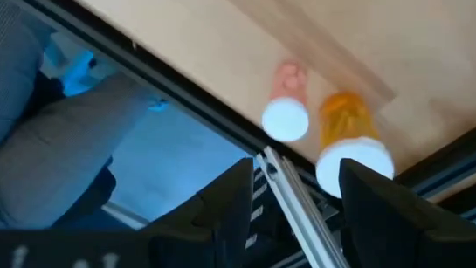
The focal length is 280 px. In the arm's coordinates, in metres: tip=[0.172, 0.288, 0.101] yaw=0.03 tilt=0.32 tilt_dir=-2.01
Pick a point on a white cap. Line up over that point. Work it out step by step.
White cap: pixel (285, 114)
Where the gripper would land: (313, 50)
Gap right in the picture ≈ -0.012 m
Gap up in the picture ≈ -0.012 m
Picture right, in the arm's axes = (cos(yaw), sin(yaw)) = (cos(0.03), sin(0.03)) = (1.000, 0.030)
Picture up, in the arm's axes = (-sin(yaw), cos(yaw)) = (-0.030, 1.000)
Move = gap right × picture right + gap up × picture up = -0.012 × (1.000, 0.030) + (-0.012) × (-0.030, 1.000) = (-0.012, -0.012) m
Goal = tip + move = (0.172, 0.288) + (-0.012, -0.012) = (0.160, 0.276) m
Length of the move = √((-0.012)² + (-0.012)²) = 0.017 m
Lined up before moving (within 0.02 m)? 0.017 < 0.02, so yes
